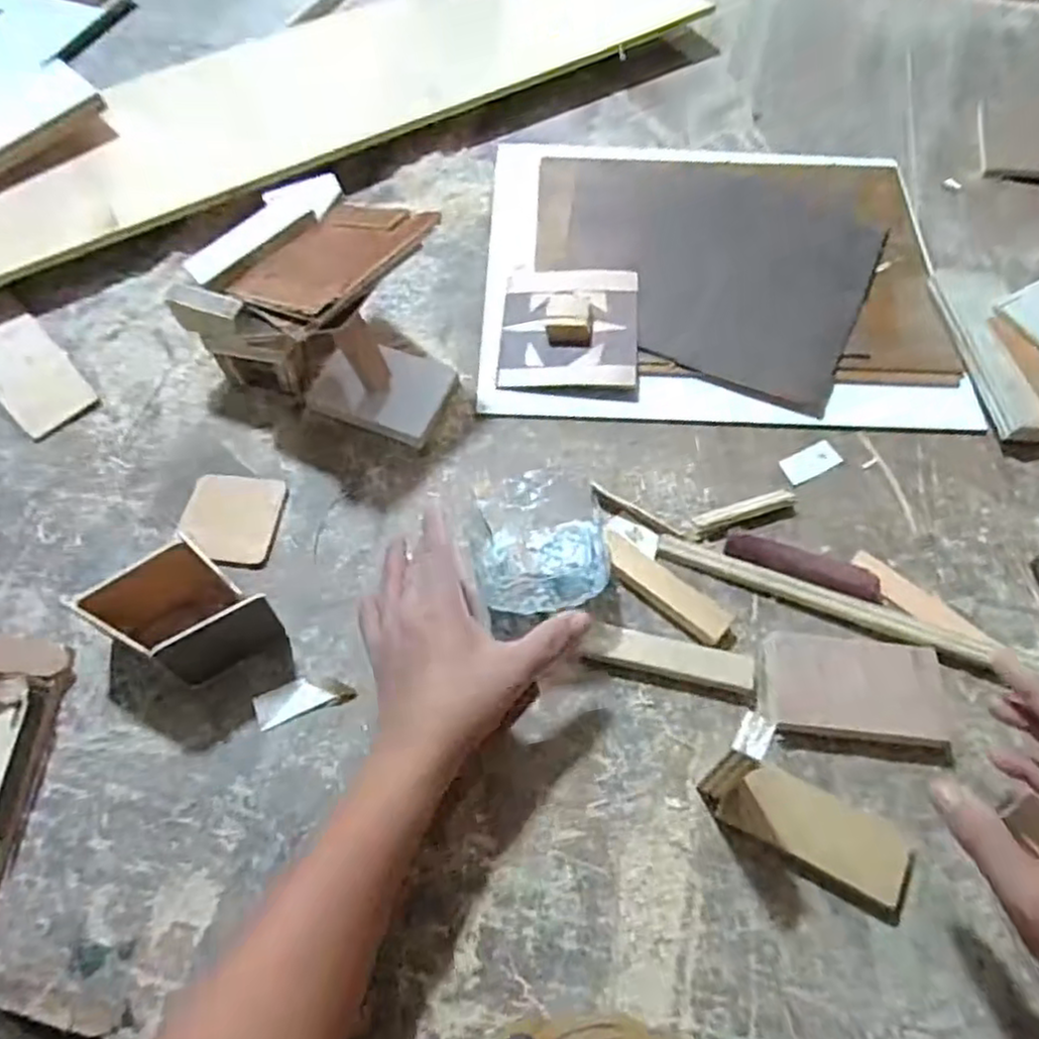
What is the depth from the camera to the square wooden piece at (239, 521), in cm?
52.0
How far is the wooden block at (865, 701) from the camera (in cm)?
45.6
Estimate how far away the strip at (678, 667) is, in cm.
46.6
